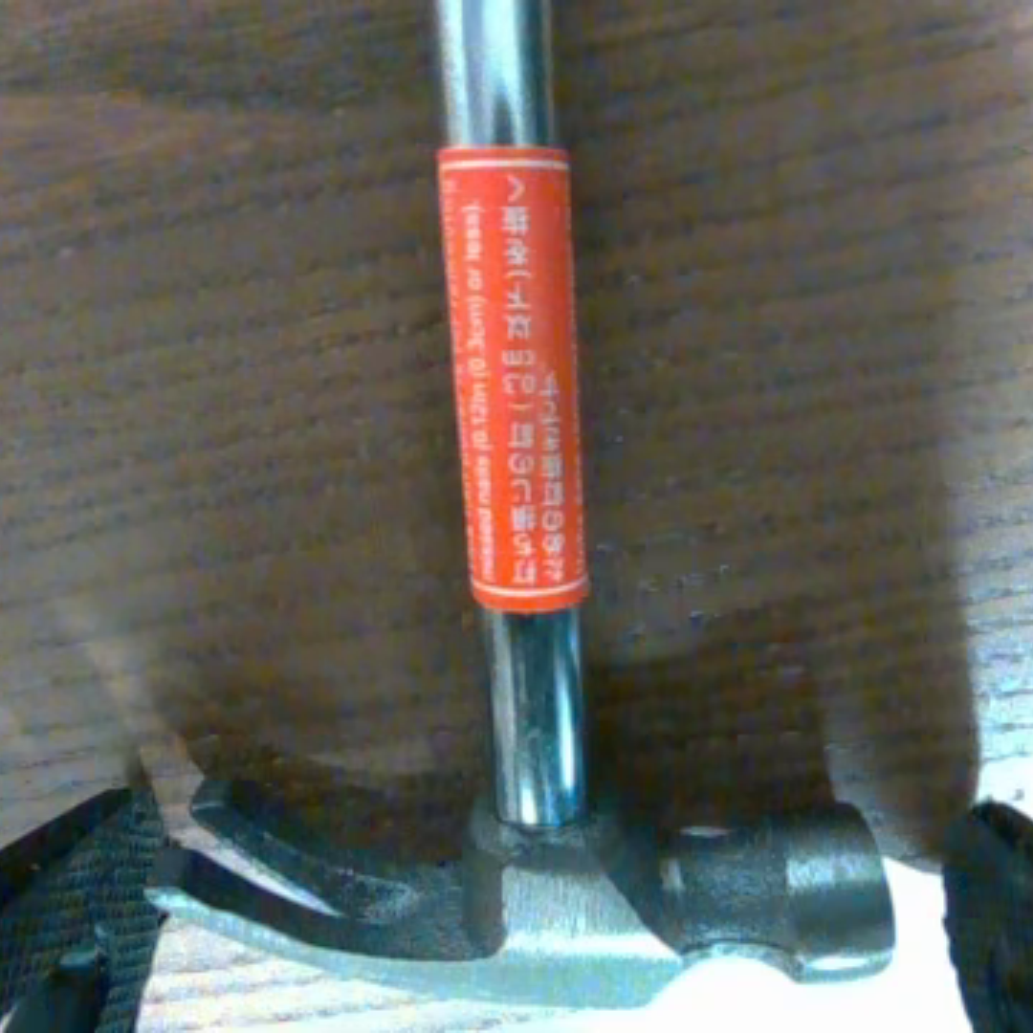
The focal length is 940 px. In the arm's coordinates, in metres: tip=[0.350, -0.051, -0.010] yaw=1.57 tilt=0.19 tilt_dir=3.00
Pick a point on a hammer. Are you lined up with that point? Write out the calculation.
Hammer: at (583, 902)
Where the gripper would land: (551, 847)
Offset right in the picture ≈ 0.003 m
Offset up in the picture ≈ 0.004 m
Picture right, in the arm's axes = (cos(yaw), sin(yaw)) = (cos(1.57), sin(1.57)) = (0.001, 1.000)
Picture up, in the arm's axes = (-sin(yaw), cos(yaw)) = (-1.000, 0.001)
Move = offset right · picture right + offset up · picture up = 0.003 · (0.001, 1.000) + 0.004 · (-1.000, 0.001) = (-0.004, 0.003) m
New position = tip + move = (0.350, -0.051) + (-0.004, 0.003) = (0.346, -0.048) m
Length of the move = √((-0.004)² + 0.003²) = 0.005 m
Lined up (within 0.02 m)? 0.005 < 0.02, so yes
